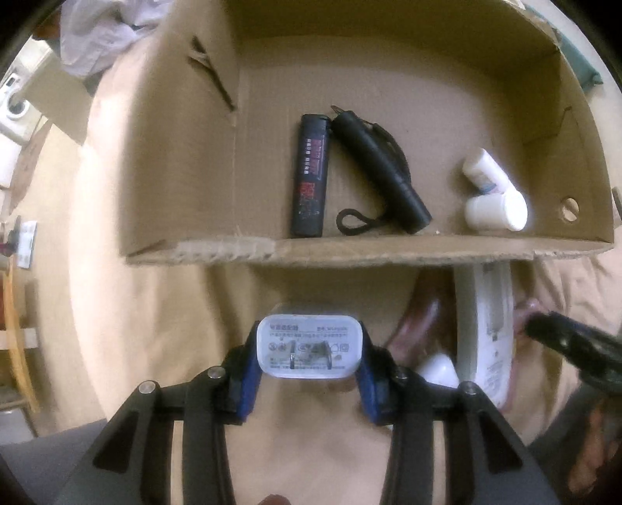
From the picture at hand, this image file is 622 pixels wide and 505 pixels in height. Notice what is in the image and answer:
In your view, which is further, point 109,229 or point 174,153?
point 109,229

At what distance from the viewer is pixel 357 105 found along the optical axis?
0.136m

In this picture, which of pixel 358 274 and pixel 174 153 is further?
pixel 358 274

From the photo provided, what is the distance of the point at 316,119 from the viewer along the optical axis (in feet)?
0.421

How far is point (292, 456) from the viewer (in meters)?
0.118

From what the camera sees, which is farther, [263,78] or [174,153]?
[263,78]

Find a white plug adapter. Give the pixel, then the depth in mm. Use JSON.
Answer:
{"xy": [310, 346], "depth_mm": 85}

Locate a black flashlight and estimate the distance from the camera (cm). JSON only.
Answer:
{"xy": [383, 173], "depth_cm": 12.7}

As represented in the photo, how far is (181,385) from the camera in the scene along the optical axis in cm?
7.2

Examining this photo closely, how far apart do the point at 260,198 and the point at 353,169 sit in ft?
0.199

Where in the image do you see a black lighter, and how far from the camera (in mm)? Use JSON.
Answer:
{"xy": [310, 177], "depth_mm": 131}

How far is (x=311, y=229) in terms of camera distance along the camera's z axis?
13.4 cm

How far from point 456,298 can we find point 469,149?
0.117m

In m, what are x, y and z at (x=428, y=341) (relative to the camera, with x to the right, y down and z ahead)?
(0.074, 0.047, 0.130)

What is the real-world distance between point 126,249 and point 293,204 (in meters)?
0.101

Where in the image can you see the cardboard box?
(350, 248)

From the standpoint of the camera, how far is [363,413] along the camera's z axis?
0.123 metres

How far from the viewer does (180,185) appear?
73mm

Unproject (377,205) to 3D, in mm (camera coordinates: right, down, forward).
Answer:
(43, -37, 141)

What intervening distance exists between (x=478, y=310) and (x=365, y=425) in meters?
0.096

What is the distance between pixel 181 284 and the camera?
13.0 centimetres
